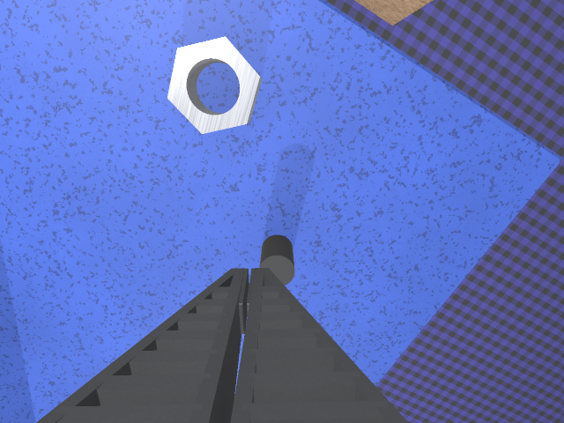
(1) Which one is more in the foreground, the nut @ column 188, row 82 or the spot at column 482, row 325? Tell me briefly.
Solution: The nut @ column 188, row 82, it seems.
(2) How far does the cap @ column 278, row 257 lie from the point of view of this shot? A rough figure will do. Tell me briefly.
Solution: Approximately 176 millimeters.
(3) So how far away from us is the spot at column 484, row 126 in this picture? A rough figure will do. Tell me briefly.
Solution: Close to 183 millimeters.
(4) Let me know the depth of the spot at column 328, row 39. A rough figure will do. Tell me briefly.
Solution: 169 millimeters, roughly.
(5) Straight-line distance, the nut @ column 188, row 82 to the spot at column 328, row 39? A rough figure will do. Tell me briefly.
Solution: 72 millimeters
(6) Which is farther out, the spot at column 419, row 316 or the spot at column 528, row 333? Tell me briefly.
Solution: My answer is the spot at column 528, row 333.
